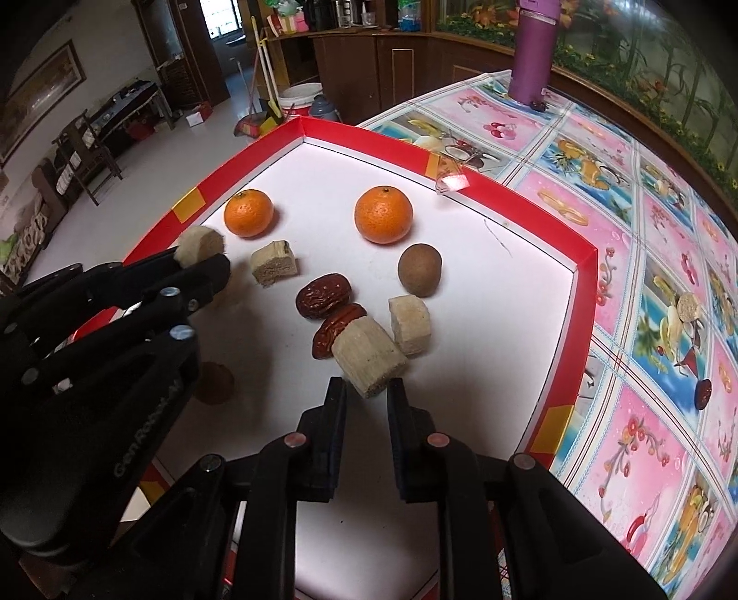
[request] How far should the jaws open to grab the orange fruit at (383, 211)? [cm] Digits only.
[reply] 3.2
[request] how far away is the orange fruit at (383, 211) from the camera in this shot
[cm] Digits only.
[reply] 14.4
